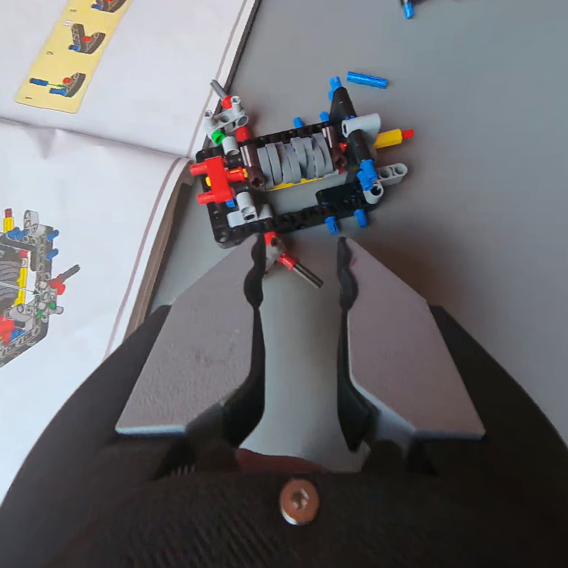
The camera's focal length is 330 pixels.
<question>The spot at pixel x=303, y=244 or the spot at pixel x=55, y=432, which one's closer?</question>
<answer>the spot at pixel x=55, y=432</answer>
<question>The spot at pixel x=472, y=466 or the spot at pixel x=293, y=338, which one's closer?</question>
<answer>the spot at pixel x=472, y=466</answer>
<question>The spot at pixel x=312, y=331 or the spot at pixel x=112, y=432, which one's closer?</question>
<answer>the spot at pixel x=112, y=432</answer>
<question>Not the pixel distance, the real one: how far is the spot at pixel x=112, y=432 from the spot at pixel x=312, y=331?</question>
<answer>11.0 centimeters</answer>
